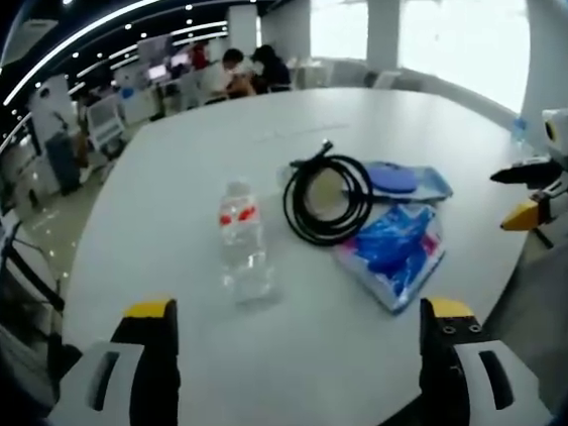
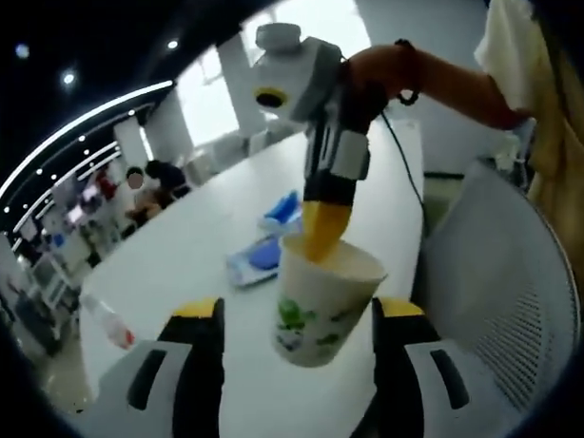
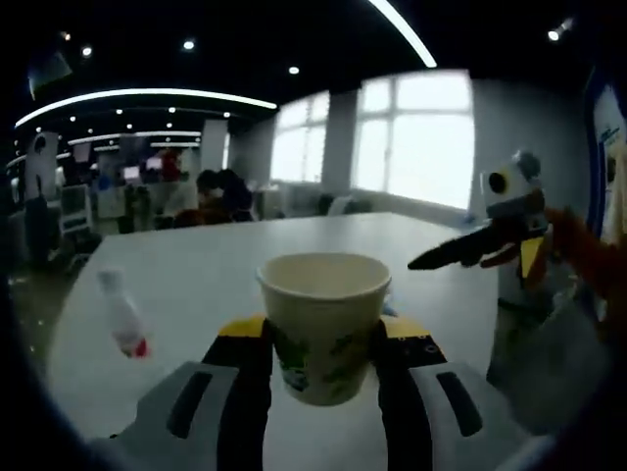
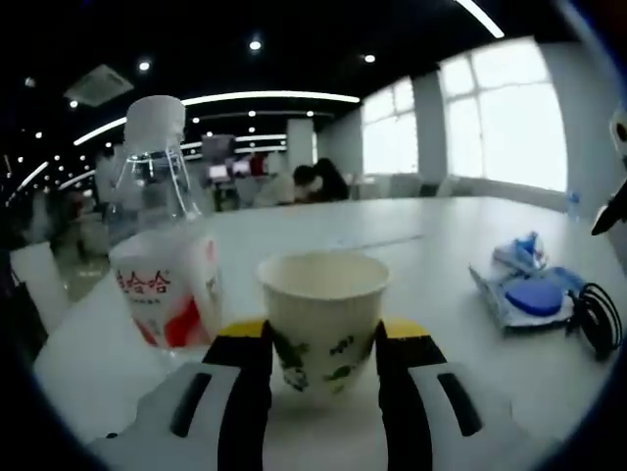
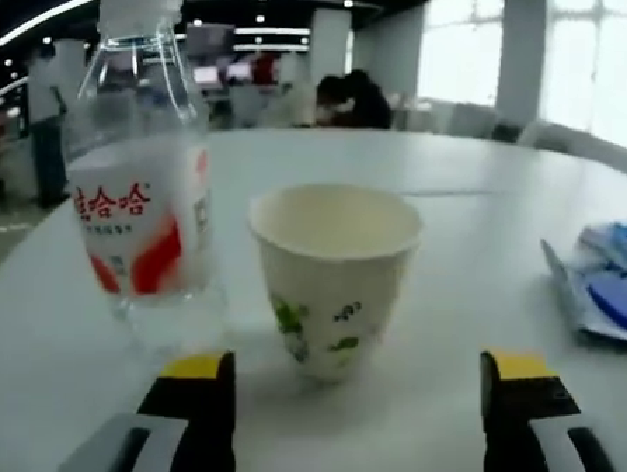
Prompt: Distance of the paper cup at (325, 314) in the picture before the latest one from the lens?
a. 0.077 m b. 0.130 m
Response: a

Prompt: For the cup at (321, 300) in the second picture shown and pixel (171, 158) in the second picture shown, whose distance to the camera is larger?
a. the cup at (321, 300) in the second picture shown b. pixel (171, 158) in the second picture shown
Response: b

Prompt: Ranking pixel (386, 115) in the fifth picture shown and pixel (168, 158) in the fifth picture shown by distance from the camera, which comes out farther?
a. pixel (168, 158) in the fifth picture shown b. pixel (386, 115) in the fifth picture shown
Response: b

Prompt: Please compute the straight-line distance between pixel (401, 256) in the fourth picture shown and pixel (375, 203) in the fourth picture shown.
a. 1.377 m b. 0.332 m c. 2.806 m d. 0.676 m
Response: d

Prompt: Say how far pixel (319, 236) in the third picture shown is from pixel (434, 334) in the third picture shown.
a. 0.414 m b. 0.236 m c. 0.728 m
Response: c

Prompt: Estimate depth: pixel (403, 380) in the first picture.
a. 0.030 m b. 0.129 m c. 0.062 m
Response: b

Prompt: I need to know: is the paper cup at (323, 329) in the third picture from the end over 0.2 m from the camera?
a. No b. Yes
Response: a

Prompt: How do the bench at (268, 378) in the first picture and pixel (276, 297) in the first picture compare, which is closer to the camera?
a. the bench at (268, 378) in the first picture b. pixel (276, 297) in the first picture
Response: a

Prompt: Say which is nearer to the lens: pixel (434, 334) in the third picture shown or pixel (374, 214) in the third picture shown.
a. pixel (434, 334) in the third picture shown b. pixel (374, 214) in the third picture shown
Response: a

